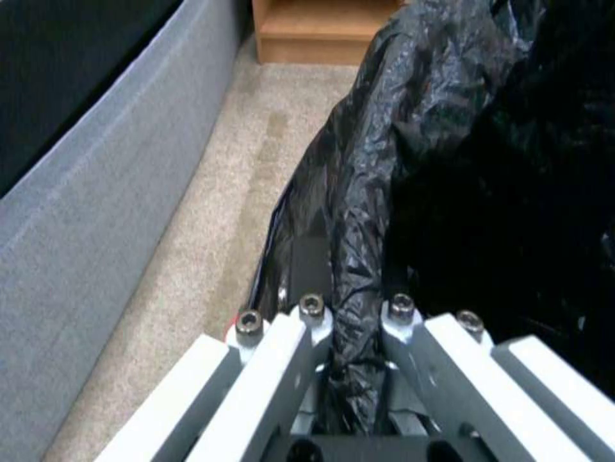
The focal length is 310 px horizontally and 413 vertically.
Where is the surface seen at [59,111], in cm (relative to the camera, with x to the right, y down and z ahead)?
(-30.5, -10.9, 37.8)

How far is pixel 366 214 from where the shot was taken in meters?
0.12

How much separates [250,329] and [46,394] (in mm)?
396

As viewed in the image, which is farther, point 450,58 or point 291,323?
point 450,58

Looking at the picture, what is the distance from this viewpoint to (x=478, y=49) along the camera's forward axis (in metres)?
0.14

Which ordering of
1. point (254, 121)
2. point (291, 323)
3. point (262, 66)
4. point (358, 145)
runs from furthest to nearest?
point (262, 66), point (254, 121), point (358, 145), point (291, 323)

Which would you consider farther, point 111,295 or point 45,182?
point 111,295

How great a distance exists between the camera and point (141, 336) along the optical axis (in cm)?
43.9

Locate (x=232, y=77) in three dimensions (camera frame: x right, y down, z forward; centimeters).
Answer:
(-21.0, -31.5, 85.5)

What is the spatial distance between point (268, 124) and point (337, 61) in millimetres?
285

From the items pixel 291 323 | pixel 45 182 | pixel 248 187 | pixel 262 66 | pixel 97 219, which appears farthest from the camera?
pixel 262 66

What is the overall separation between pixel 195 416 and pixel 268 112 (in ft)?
2.39

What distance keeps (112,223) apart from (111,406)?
177 mm

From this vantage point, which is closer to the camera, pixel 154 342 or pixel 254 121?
pixel 154 342

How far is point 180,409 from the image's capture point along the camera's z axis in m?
0.07

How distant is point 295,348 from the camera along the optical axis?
0.271 feet

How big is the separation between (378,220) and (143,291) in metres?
0.46

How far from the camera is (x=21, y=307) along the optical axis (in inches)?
12.31

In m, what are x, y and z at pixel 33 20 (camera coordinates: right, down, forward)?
(-0.300, -0.172, 0.337)

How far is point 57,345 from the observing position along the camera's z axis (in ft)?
1.16

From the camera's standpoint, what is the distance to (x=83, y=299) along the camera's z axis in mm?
385

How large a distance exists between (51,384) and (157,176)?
10.17 inches

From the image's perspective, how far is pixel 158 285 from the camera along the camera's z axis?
1.597 feet
